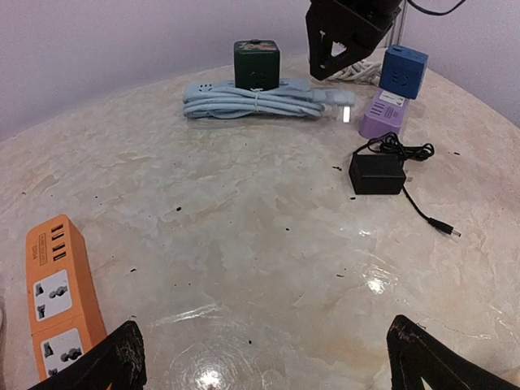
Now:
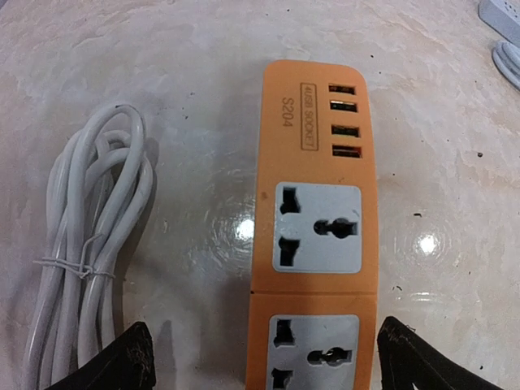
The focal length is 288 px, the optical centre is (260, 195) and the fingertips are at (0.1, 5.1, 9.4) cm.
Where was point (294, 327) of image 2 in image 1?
[51, 344]
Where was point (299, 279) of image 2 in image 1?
[48, 321]
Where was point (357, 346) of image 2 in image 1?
[81, 344]
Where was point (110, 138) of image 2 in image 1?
out of view
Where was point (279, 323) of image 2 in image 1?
[45, 345]
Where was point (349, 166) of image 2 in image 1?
[60, 262]
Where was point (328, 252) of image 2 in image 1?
[57, 304]
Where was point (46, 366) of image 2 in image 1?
out of view
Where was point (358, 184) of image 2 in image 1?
[65, 267]
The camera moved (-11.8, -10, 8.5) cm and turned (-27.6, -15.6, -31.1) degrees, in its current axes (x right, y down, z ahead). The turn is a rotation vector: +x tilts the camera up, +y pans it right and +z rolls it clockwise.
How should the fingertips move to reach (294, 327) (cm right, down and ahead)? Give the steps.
Same point in image 1: (51, 344)
Lens distortion: large, but it has little effect on this depth
Without the rotation = (51, 344) rotated by (27.6, 15.6, 31.1) degrees = (152, 105)
Parallax in y = 105 - 327 = -222 px
Pixels from centre = 105 - 195 = -90 px
Depth = (focal length · move down - pixels from centre · move ahead) / parallax = (288 · (-10) - (-90) · 8.5) / (-222) = (-2880 - (-765)) / (-222) = -2115 / (-222) = 9.5 cm
Right of the camera ≈ 1.2 cm
Down from the camera ≈ 4.7 cm
Offset = (right, down, depth) - fingertips = (1.2, 4.7, 9.5) - (0.1, 5.1, 9.4) = (1.1, -0.4, 0.1) cm
Between the fingers? yes
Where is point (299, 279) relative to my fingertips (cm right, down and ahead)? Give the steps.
Same point in image 1: (48, 321)
Lens distortion: large, but it has little effect on this depth
Without the rotation = (48, 321) rotated by (27.6, 15.6, 31.1) degrees = (155, 85)
Parallax in y = 85 - 279 = -194 px
Pixels from centre = 85 - 195 = -110 px
Depth = (focal length · move down - pixels from centre · move ahead) / parallax = (288 · (-10) - (-110) · 8.5) / (-194) = (-2880 - (-935)) / (-194) = -1945 / (-194) = 10.0 cm
Right of the camera = (x - centre x) · depth / focal length = (299 - 260) · 10.0 / 288 = 1.4 cm
Down from the camera = (y - centre y) · depth / focal length = (279 - 195) · 10.0 / 288 = 2.9 cm
Offset = (right, down, depth) - fingertips = (1.4, 2.9, 10.0) - (0.1, 5.1, 9.4) = (1.3, -2.2, 0.6) cm
Between the fingers? maybe
